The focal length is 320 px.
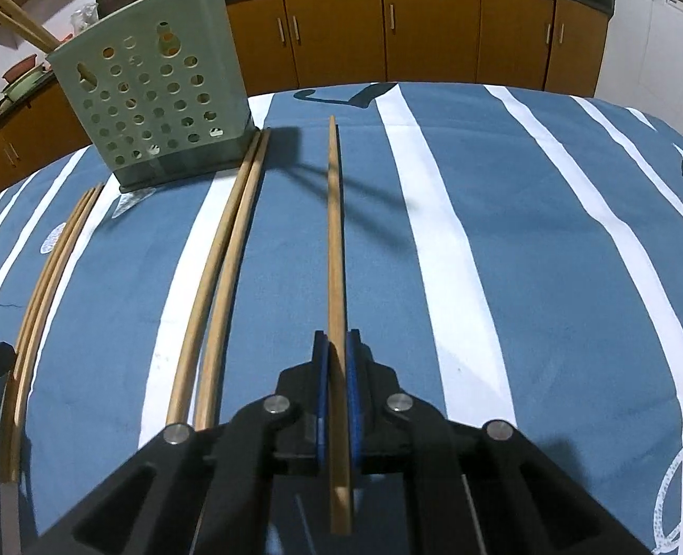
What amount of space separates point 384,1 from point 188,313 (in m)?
1.339

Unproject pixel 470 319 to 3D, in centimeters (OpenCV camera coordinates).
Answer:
(5.8, 1.9, 13.7)

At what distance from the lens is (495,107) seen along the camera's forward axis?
0.856 ft

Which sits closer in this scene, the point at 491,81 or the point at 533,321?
the point at 533,321

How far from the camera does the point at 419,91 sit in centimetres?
28.4

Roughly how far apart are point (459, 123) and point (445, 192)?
10.1 cm

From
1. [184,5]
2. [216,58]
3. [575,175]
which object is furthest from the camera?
[575,175]

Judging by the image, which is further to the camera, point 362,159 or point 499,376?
point 362,159

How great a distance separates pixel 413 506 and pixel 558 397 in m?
0.099

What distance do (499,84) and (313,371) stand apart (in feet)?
5.278

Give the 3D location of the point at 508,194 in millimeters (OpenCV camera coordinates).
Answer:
(109, -53, 185)

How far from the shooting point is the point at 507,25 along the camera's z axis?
928mm

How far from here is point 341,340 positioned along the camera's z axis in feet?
0.433

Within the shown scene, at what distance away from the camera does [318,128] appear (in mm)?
248

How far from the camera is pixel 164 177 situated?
224 mm

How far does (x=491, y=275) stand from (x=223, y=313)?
0.132 m

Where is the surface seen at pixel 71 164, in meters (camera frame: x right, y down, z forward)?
(-0.350, -0.141, 0.290)

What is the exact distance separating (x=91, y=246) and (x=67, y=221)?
6.3 centimetres

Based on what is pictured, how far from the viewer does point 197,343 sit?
0.456ft

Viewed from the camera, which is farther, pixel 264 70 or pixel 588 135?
pixel 264 70

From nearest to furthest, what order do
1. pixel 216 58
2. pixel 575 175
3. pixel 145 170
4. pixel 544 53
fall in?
pixel 216 58 < pixel 575 175 < pixel 145 170 < pixel 544 53

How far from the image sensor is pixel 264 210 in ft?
0.628

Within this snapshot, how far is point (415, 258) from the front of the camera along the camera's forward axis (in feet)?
0.525
